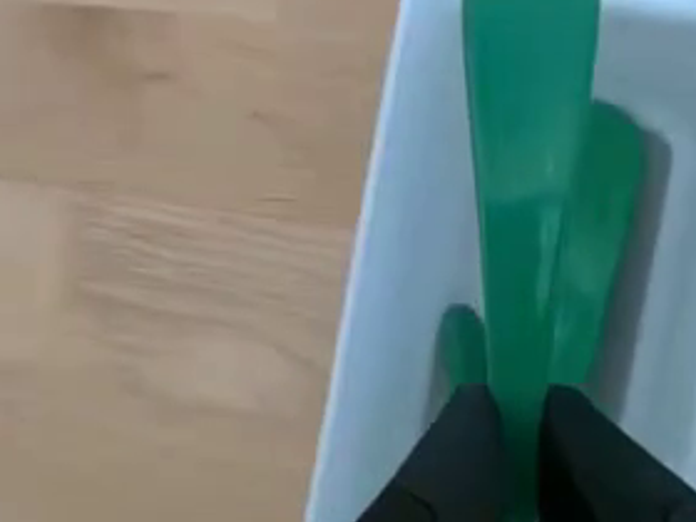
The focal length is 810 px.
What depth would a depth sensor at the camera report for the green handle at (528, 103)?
99 millimeters
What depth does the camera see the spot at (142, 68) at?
209 millimeters
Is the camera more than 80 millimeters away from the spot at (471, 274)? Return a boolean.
true
